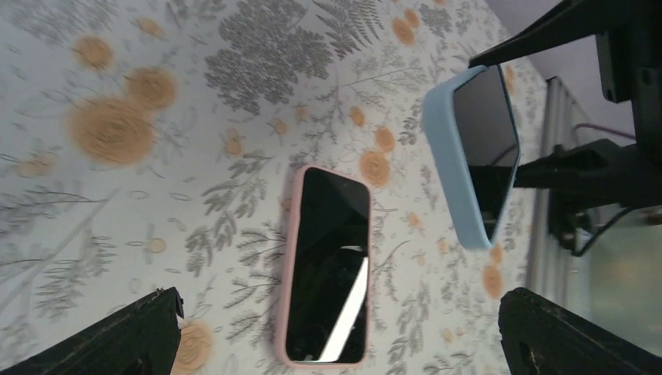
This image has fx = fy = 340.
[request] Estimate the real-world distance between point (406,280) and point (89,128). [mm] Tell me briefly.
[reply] Just about 275 mm.
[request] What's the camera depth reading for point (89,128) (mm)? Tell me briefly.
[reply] 205 mm or so.
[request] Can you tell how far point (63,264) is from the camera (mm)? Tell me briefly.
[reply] Looks like 180 mm.
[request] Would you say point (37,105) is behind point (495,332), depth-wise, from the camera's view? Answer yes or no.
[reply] No
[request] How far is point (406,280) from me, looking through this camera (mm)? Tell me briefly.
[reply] Roughly 317 mm from the viewpoint.
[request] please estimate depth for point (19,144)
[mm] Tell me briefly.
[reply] About 184 mm from the camera.
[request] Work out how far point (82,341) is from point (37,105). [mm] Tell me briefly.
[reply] That's roughly 195 mm.
